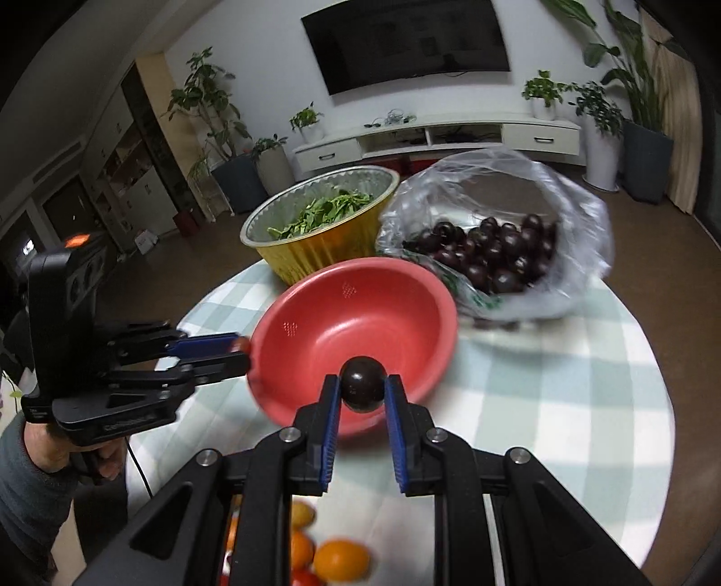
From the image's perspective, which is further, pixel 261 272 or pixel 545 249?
pixel 261 272

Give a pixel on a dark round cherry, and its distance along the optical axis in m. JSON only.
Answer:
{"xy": [362, 382], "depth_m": 0.119}

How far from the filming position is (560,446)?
0.522 ft

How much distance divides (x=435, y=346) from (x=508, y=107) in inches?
79.82

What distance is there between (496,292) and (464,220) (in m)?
0.151

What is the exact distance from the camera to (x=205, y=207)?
2472 mm

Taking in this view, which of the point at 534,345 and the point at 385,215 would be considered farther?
the point at 385,215

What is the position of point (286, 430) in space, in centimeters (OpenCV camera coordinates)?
(-2.3, 3.6, 7.8)

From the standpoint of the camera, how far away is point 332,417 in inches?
3.52

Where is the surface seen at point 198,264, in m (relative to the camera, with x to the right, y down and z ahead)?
(-1.272, -0.381, 1.873)

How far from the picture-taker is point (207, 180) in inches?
88.39

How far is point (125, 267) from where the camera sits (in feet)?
10.134

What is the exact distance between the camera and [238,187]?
208.9cm

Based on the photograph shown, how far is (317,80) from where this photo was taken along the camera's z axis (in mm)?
1533

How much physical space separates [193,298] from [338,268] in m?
1.606

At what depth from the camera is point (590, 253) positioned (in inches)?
5.99

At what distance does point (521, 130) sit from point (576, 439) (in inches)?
67.99

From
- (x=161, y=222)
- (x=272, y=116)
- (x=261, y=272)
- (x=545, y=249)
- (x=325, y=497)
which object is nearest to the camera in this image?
(x=325, y=497)
